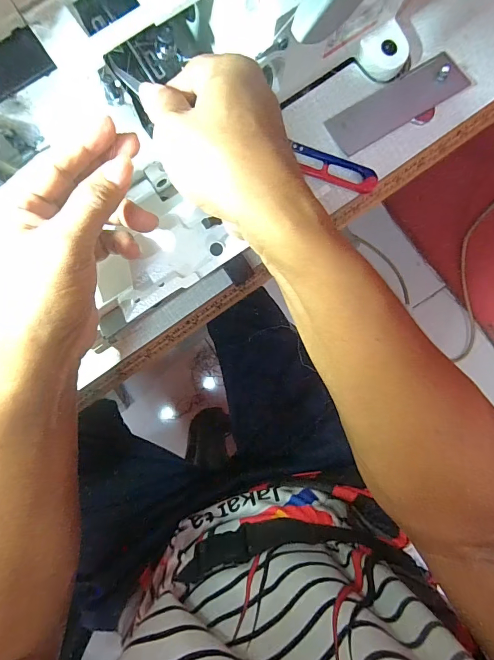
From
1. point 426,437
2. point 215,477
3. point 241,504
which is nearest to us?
point 426,437

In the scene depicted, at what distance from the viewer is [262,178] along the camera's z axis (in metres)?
0.174

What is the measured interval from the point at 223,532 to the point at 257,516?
36 millimetres

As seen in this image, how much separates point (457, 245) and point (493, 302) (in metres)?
0.186

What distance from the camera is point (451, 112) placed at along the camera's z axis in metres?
0.324

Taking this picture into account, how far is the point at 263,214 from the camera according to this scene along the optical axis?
179mm

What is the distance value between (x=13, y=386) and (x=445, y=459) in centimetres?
22.6

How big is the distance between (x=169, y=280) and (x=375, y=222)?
0.952 meters

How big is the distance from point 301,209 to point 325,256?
0.025m

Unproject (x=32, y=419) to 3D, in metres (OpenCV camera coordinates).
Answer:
(-0.115, 0.048, 0.199)

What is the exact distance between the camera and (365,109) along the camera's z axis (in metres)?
0.323

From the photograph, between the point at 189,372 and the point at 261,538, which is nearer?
the point at 261,538

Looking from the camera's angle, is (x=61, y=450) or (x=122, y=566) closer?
(x=61, y=450)

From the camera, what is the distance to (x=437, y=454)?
205 millimetres

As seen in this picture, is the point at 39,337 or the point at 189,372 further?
the point at 189,372

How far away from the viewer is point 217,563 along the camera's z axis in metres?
0.348

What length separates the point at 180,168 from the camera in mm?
190

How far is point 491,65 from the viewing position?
327 millimetres

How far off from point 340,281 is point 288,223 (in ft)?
0.125

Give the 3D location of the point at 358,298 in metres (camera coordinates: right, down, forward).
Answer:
(0.056, -0.016, 0.188)

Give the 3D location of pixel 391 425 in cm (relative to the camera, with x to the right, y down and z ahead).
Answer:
(7.9, 5.2, 20.8)

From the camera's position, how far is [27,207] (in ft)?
0.609

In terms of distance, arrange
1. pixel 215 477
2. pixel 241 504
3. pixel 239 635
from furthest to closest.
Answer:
pixel 215 477 > pixel 241 504 > pixel 239 635
